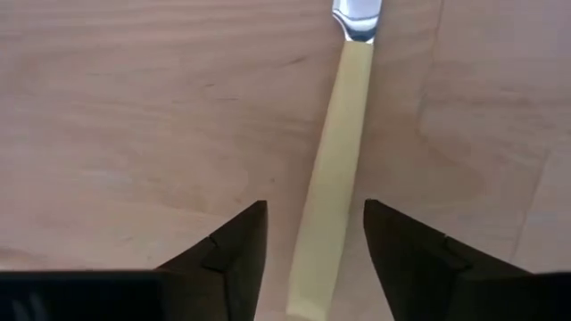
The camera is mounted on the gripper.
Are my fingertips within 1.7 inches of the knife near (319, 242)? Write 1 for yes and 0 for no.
1
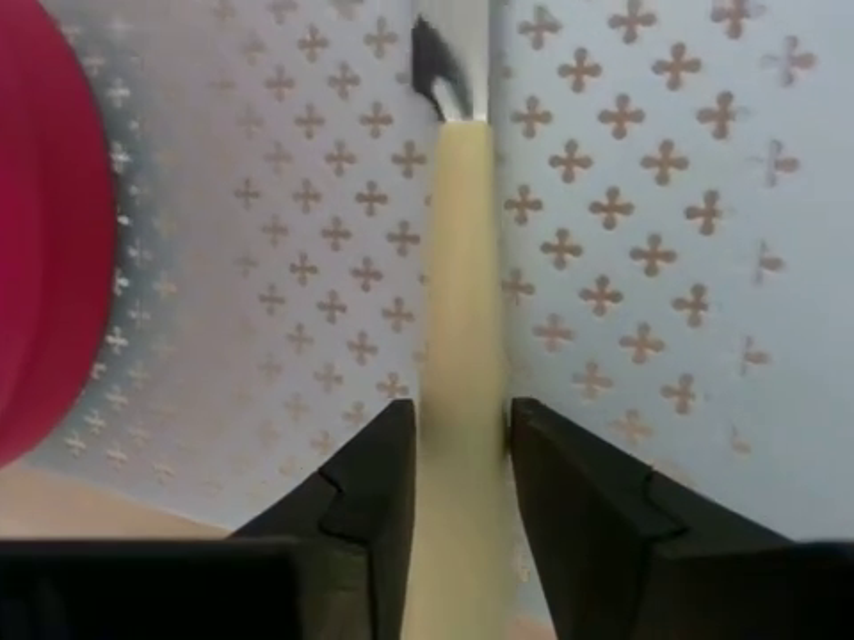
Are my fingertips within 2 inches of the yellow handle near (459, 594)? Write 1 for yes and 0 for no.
1
